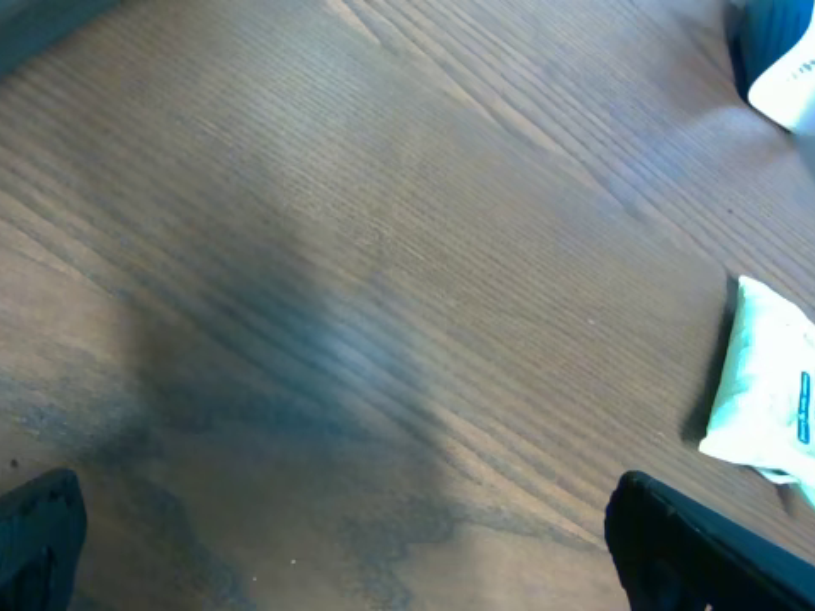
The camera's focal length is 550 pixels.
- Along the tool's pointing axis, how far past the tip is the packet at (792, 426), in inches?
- 5 in.
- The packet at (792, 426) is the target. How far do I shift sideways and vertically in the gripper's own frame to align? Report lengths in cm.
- The gripper should go 20 cm to the right and 8 cm down.
